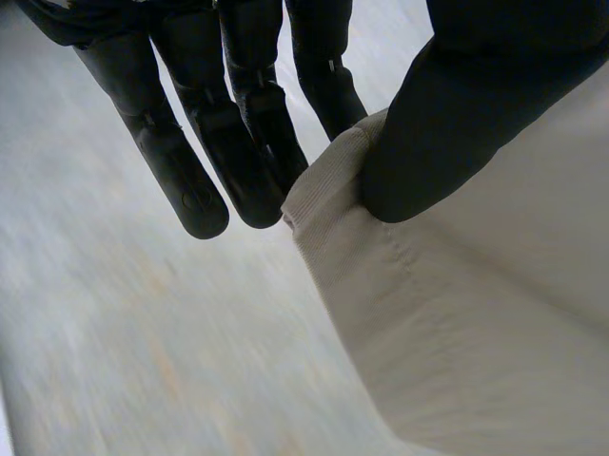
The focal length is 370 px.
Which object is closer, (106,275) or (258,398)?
(258,398)

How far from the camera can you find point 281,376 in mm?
521

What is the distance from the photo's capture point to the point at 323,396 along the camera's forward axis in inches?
19.72

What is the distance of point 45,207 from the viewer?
72.4 centimetres

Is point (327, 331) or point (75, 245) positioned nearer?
point (327, 331)

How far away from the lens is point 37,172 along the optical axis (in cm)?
77.1

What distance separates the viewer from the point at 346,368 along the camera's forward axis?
0.52m

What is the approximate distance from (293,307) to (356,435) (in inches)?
7.56

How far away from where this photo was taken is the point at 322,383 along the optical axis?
509 millimetres

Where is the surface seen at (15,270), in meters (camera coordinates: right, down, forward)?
(-0.521, 0.070, 0.666)

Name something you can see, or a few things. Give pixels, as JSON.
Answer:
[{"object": "cream garment", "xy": [477, 313]}]

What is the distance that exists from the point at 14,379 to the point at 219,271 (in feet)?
1.15

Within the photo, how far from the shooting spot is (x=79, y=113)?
2.743ft

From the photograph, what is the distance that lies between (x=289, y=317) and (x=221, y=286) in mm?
125

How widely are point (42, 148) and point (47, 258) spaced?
0.934 feet

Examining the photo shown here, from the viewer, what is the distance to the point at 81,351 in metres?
0.58

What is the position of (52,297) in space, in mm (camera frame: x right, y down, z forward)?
(-429, 113, 628)
